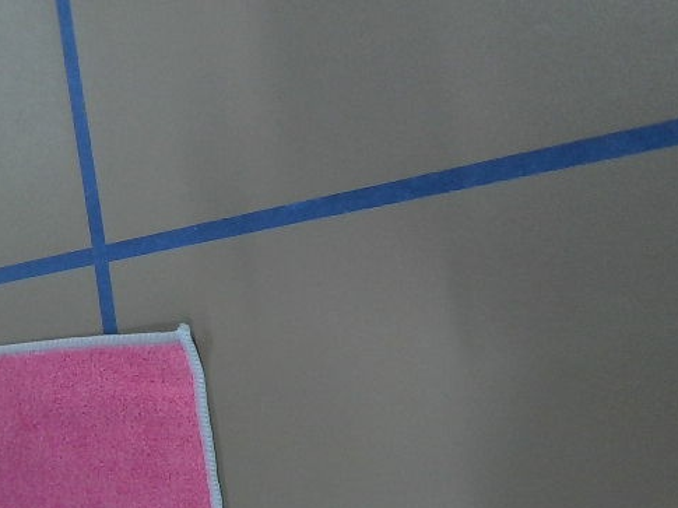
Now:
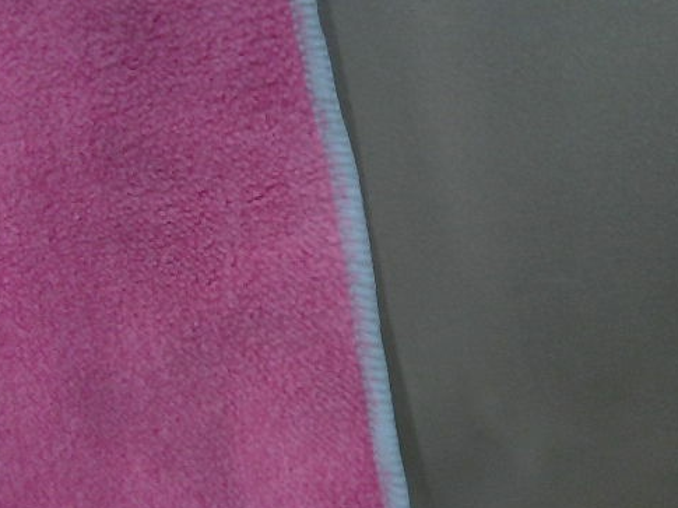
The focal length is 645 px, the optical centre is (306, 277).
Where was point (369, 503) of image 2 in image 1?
out of view
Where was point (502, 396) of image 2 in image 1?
out of view
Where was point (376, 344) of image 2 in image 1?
out of view
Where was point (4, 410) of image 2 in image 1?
out of view
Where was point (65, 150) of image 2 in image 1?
[104, 500]
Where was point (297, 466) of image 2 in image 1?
out of view
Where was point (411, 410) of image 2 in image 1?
out of view
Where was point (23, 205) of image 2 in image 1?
out of view
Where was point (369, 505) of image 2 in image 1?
out of view
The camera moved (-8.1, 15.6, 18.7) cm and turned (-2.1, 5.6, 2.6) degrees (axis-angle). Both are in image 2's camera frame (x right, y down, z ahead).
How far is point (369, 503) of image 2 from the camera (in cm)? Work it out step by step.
Match in image 1: out of view, so can't triangulate
Depth by eye ≈ 15.6 cm
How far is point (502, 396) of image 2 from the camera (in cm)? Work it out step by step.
Match in image 1: out of view, so can't triangulate
Depth by eye ≈ 14.9 cm
